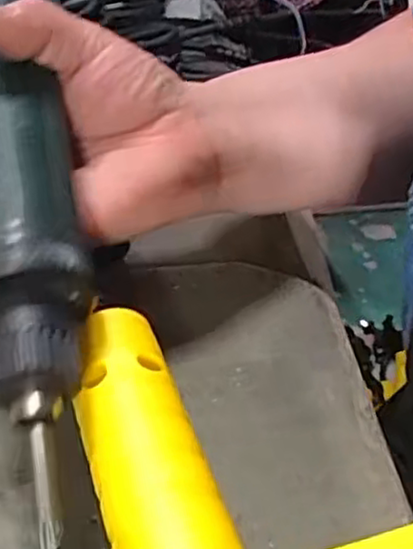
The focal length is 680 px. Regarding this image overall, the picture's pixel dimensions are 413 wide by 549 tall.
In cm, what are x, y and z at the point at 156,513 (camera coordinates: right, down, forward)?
(-1.3, 6.0, 17.2)

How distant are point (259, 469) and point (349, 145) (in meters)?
0.15

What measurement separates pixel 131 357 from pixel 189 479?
0.04m

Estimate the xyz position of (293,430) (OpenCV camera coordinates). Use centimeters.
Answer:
(3.1, 5.7, 25.0)

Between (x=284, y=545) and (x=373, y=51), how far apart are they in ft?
0.77

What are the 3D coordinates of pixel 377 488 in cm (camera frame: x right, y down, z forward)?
(5.5, 7.0, 22.8)

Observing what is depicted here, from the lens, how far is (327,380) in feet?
0.87

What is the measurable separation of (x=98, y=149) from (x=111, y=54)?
37 millimetres

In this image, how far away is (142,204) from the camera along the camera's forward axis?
0.26 metres

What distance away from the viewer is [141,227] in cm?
26.2

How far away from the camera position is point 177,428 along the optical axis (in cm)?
19.4

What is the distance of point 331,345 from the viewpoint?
27.9 centimetres

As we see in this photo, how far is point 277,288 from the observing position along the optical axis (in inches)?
12.25

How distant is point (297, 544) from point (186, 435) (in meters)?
0.05

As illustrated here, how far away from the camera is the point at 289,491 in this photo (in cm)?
23.0

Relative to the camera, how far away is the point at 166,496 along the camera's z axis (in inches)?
6.91

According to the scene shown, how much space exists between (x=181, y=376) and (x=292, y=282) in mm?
72

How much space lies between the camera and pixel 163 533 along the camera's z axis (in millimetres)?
168
